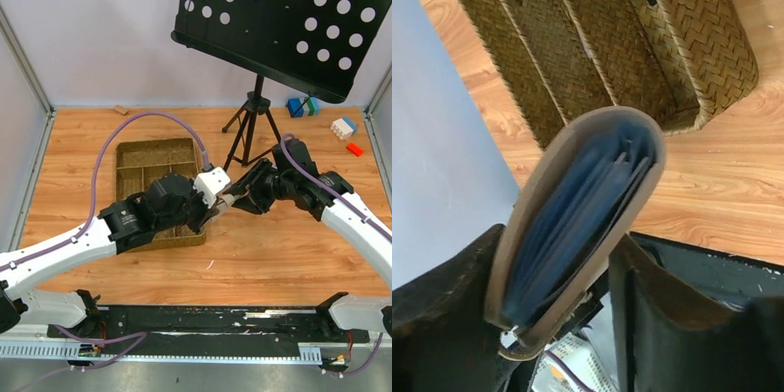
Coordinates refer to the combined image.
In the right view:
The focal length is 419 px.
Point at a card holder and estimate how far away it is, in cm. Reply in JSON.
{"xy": [578, 209], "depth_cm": 11.6}
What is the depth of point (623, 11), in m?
0.339
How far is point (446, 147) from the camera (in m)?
0.763
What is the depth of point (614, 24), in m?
0.332
